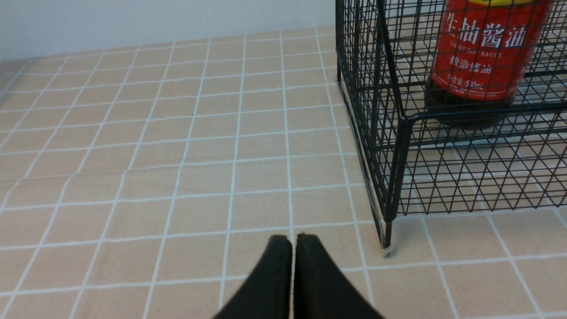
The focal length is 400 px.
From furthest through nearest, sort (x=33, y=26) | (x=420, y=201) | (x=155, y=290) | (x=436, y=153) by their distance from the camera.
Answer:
(x=33, y=26)
(x=436, y=153)
(x=420, y=201)
(x=155, y=290)

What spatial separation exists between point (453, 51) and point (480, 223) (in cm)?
13.0

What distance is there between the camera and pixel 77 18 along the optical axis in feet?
1.77

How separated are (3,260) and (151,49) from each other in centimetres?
34.9

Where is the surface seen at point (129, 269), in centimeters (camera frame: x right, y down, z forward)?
(-11.0, 7.4, 28.4)

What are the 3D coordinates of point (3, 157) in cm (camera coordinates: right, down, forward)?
(-27.8, -0.6, 39.5)

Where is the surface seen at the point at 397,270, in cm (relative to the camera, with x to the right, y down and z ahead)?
(7.4, 7.0, 26.6)

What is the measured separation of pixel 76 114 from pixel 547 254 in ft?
1.51

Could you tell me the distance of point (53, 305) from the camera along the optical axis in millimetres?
267

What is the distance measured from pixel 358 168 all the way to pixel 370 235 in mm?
72

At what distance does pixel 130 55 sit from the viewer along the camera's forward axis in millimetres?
549

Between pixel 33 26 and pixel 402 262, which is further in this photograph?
pixel 33 26

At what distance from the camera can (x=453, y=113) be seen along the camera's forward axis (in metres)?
0.20

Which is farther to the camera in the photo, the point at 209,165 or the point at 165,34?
the point at 165,34

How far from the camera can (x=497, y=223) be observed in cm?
28.9

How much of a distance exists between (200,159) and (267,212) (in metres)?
0.10

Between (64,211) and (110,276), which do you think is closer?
(110,276)

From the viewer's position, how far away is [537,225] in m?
0.28

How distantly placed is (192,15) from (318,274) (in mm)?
530

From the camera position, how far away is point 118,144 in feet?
1.30

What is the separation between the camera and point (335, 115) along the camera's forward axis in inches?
15.95

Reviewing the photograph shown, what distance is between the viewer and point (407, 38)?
484 millimetres

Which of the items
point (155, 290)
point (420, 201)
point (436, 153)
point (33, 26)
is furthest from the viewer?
point (33, 26)
